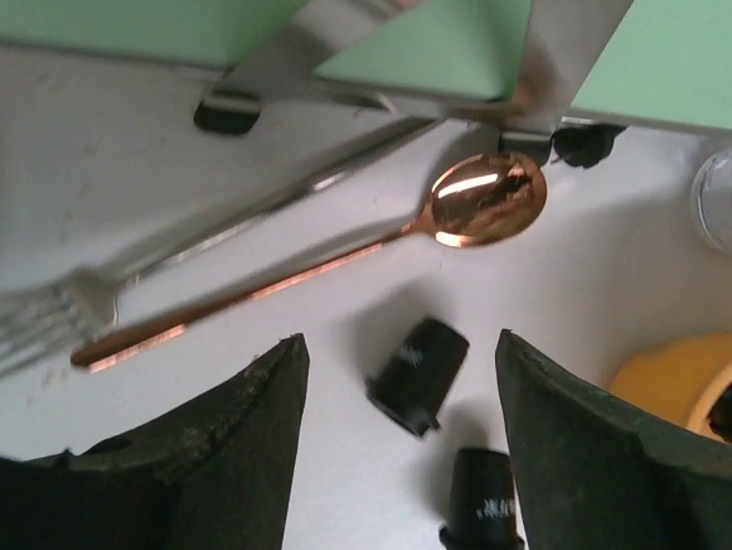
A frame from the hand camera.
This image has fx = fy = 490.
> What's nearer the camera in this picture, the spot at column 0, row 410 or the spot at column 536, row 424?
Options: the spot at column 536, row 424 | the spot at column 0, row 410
the spot at column 536, row 424
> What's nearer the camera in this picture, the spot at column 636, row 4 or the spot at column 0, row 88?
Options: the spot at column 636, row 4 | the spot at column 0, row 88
the spot at column 636, row 4
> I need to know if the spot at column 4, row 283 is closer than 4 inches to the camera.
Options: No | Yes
No
